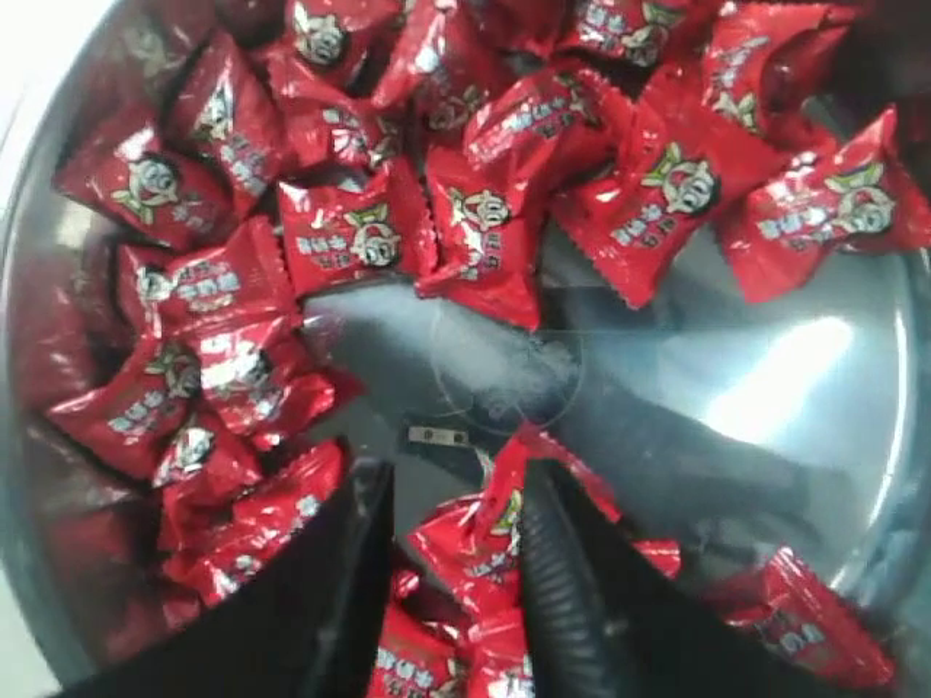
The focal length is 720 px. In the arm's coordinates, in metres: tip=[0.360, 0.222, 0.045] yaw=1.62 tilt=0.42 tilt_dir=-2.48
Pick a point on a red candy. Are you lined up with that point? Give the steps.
Red candy: at (172, 297)
Going straight down, the gripper lands at: (504, 457)
Error right in the picture ≈ -0.082 m
Error up in the picture ≈ 0.035 m
Picture right, in the arm's axes = (cos(yaw), sin(yaw)) = (cos(1.62), sin(1.62)) = (-0.049, 0.999)
Picture up, in the arm's axes = (-sin(yaw), cos(yaw)) = (-0.999, -0.049)
Move = error right · picture right + error up · picture up = -0.082 · (-0.049, 0.999) + 0.035 · (-0.999, -0.049) = (-0.031, -0.084) m
Goal = tip + move = (0.360, 0.222) + (-0.031, -0.084) = (0.329, 0.138) m
Distance to move = √((-0.031)² + (-0.084)²) = 0.090 m
Lined up (within 0.02 m)? 0.090 ≥ 0.02, so no
